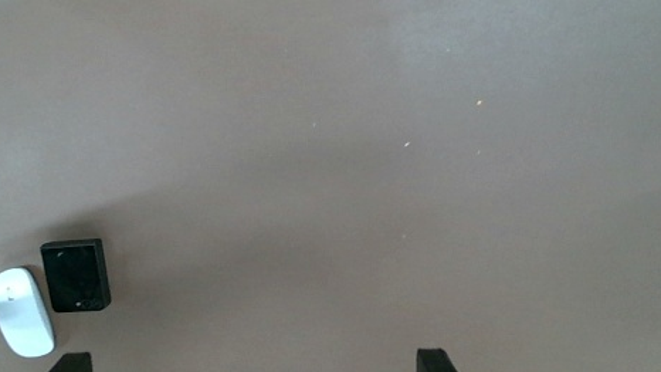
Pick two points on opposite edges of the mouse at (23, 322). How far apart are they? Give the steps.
True size: about 11.3 cm
Edges: (5, 270), (36, 357)
Size in the image = sqrt((36 - 5)^2 + (357 - 270)^2) = 92 px
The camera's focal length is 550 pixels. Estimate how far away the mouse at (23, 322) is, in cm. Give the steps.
Depth = focal length * true size / size in the image = 550 * 11.3 / 92 = 67.6 cm
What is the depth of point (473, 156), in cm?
55.8
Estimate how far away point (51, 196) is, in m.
0.65
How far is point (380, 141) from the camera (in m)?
0.57
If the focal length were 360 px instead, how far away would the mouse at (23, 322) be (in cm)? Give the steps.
Depth = focal length * true size / size in the image = 360 * 11.3 / 92 = 44.2 cm
